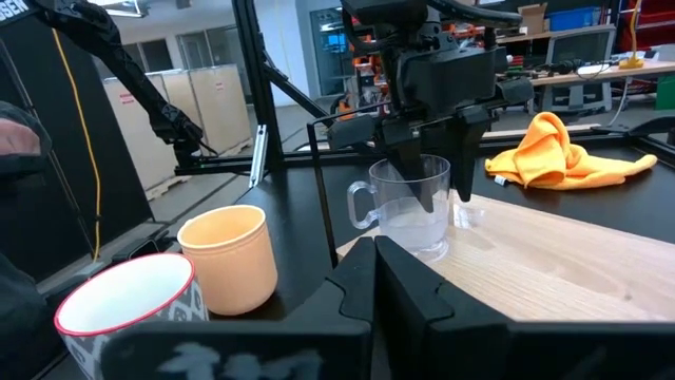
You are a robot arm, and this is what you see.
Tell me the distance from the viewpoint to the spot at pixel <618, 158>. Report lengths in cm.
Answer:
57.5 centimeters
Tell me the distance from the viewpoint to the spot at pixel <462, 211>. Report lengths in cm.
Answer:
39.6 centimeters
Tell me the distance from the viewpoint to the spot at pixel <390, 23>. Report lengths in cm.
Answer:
27.4 centimeters
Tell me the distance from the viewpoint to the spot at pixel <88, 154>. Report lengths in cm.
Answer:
225.2 centimeters
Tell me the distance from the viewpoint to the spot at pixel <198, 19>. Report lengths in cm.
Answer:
441.0 centimeters
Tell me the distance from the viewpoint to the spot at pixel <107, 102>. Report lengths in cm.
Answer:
237.5 centimeters
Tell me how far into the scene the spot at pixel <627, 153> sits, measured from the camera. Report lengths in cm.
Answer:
59.4 centimeters
